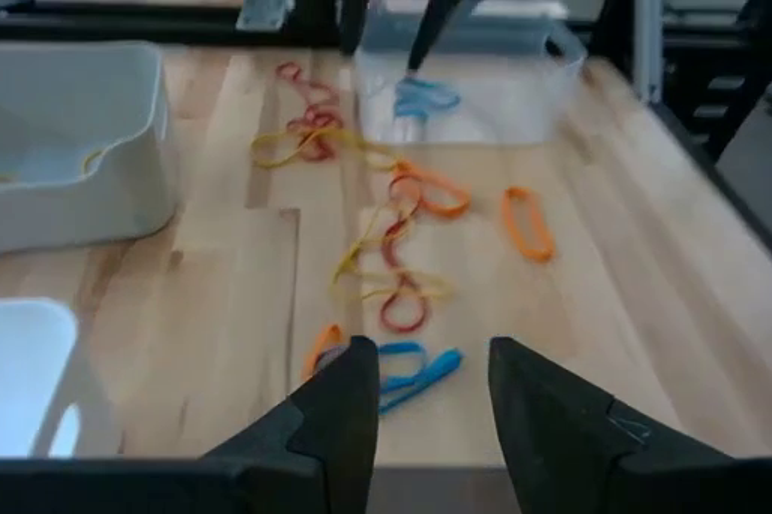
The along-axis distance from the fingertips to the white basket at (42, 170) works out to 290 millimetres.
Pointing the fingers straight at the white basket at (42, 170) calls for a shift of 288 millimetres left and 1 millimetre up.
